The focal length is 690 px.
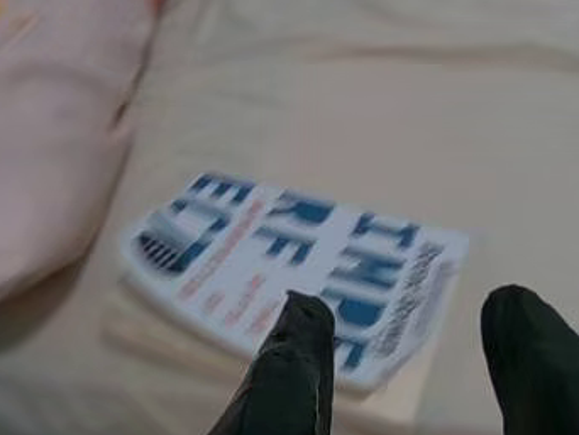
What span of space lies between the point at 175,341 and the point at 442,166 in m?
0.198

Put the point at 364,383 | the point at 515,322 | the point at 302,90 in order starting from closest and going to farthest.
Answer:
the point at 515,322
the point at 364,383
the point at 302,90

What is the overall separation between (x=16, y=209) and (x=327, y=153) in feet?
0.627

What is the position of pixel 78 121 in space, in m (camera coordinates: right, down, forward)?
(-0.122, -0.056, 0.412)

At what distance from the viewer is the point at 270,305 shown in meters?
0.367

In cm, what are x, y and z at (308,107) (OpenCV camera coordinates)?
(1.5, -7.6, 48.1)

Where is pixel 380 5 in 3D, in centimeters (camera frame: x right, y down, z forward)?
(7.3, -16.7, 54.4)

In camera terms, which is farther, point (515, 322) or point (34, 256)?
point (34, 256)

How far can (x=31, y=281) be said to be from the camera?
0.378m

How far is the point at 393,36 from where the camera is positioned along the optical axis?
0.516 metres

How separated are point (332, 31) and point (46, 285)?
0.280m

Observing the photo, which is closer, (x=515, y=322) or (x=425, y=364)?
(x=515, y=322)

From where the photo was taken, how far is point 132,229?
0.399 m

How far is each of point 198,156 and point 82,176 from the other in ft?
0.272

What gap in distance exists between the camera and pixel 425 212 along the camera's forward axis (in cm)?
40.8

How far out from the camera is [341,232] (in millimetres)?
402

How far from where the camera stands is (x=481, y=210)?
0.404 metres

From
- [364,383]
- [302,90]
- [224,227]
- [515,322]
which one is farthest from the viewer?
[302,90]

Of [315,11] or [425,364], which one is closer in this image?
[425,364]

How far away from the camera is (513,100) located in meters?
0.463

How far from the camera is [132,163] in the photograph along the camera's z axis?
0.466 m

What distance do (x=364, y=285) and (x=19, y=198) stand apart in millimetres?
189

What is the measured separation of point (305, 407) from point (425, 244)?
32.7 centimetres
